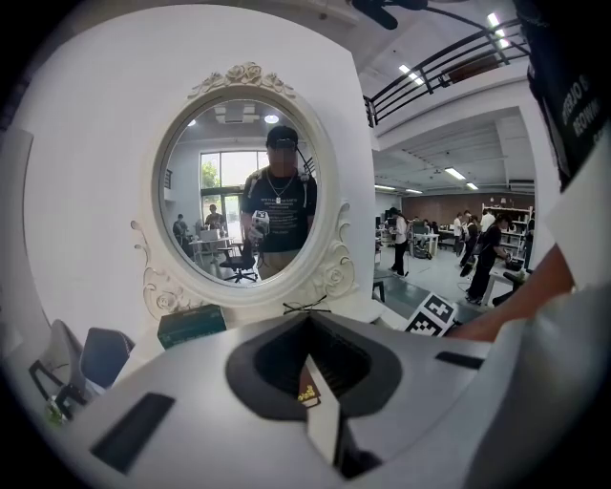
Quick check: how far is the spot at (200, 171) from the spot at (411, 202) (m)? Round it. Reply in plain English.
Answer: The distance separating the spot at (200, 171) and the spot at (411, 202) is roughly 6.26 meters.
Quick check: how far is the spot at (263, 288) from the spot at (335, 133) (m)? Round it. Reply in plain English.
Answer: The distance separating the spot at (263, 288) and the spot at (335, 133) is roughly 0.54 meters.
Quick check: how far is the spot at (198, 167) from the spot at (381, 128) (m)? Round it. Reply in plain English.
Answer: The distance separating the spot at (198, 167) and the spot at (381, 128) is roughly 3.20 meters.
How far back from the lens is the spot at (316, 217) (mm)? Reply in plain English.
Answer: The camera is separated from the spot at (316, 217) by 418 millimeters.
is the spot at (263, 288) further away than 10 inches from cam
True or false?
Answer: true
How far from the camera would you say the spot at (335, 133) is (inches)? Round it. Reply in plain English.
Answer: From the lens, the spot at (335, 133) is about 16 inches away.
